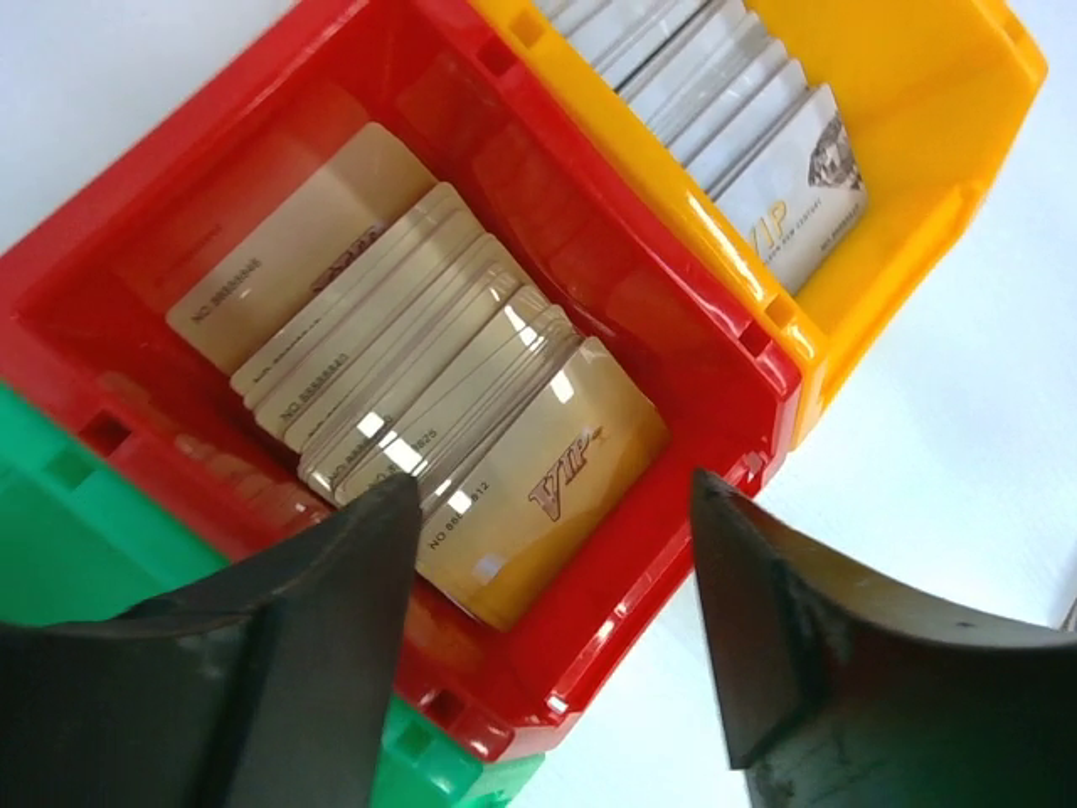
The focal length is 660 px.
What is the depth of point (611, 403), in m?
0.218
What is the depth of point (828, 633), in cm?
7.2
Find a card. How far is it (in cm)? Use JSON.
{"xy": [372, 180], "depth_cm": 20.0}
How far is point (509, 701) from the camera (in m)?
0.166
